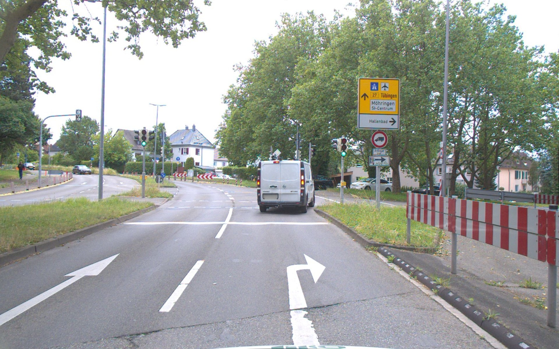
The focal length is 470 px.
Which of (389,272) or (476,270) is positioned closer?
(389,272)

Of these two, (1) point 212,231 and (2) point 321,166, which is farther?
(2) point 321,166

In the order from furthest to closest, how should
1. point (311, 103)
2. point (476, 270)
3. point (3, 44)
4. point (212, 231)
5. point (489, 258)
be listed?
point (311, 103) → point (212, 231) → point (3, 44) → point (489, 258) → point (476, 270)

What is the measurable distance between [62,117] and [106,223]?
2895 centimetres

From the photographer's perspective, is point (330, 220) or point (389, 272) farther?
point (330, 220)

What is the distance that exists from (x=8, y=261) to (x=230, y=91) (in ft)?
204

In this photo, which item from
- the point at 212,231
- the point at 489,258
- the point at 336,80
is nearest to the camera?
the point at 489,258

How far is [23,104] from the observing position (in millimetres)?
45621

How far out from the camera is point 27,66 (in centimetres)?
1104

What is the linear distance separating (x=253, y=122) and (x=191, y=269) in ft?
160

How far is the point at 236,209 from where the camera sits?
63.6 feet

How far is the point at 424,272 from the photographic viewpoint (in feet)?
22.9

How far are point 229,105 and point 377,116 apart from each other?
52.4 metres

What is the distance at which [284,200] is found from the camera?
17.3 m

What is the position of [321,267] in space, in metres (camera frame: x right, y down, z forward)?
(0.62, 1.53, 7.84)

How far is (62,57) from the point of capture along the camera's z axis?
46.3 ft

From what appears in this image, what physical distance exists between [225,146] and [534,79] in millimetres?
36300

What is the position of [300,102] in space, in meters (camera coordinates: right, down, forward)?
(1.35, -5.38, 38.34)

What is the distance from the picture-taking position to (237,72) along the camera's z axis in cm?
6574

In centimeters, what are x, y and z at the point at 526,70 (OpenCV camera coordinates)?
(2457, -981, 4769)

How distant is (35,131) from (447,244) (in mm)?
44402

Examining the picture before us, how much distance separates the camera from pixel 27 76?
11.2m

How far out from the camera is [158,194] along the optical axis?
25666 millimetres
